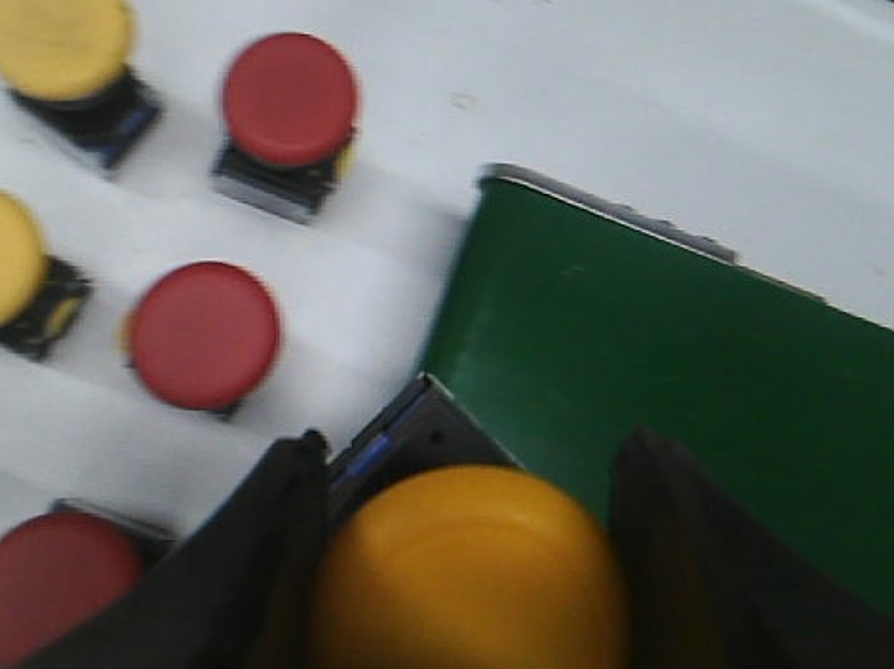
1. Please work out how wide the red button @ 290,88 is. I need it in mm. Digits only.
36
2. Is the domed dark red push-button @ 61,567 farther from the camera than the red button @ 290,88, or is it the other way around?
red button
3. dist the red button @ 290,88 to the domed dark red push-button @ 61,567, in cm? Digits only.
13.4
